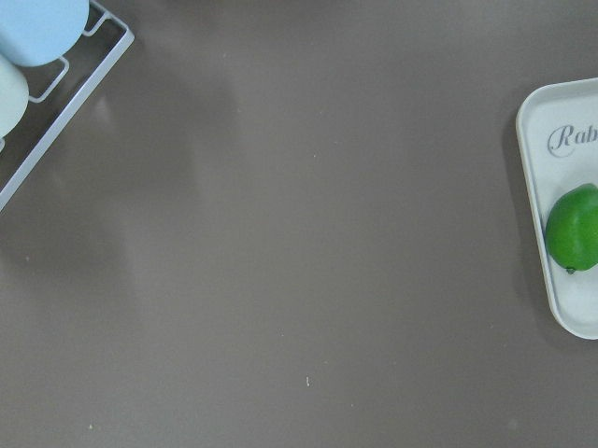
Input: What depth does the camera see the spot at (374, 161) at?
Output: ~387 millimeters
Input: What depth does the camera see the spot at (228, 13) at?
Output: ~397 millimeters
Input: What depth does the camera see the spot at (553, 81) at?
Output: ~394 millimeters
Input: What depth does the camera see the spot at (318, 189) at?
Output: ~385 millimeters
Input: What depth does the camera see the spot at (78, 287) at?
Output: ~377 millimeters
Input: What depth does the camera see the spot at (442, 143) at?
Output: ~389 millimeters
